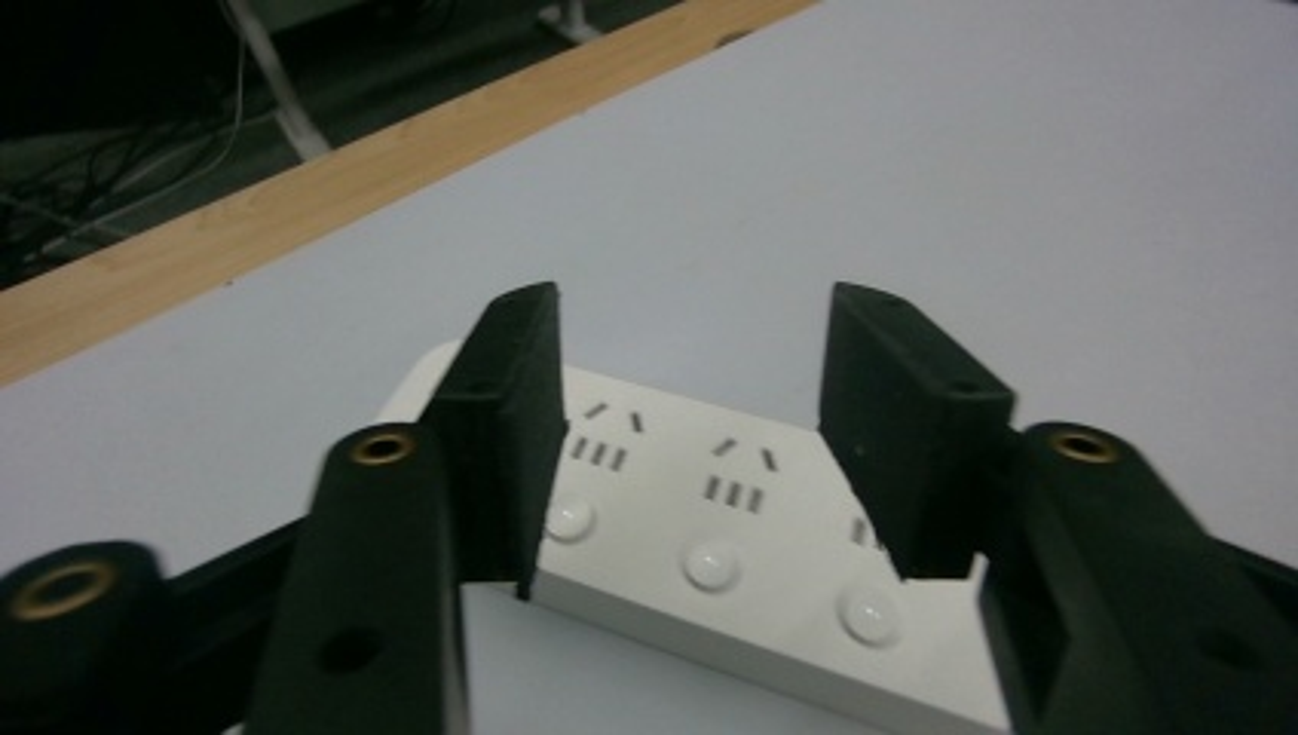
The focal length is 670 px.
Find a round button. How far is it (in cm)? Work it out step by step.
Pixel: (867, 610)
Edge pixels: (840, 617), (898, 617)
Span in pixels = 898 - 840 = 58 px
Real span ≈ 1.5 cm
Distance = focal length × real span / span in pixels = 670 × 1.5 / 58 = 17.3 cm
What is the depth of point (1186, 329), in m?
0.261
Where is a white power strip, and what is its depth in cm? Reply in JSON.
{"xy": [714, 555], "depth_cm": 18.0}
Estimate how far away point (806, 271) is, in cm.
29.1
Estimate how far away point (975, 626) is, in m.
0.166
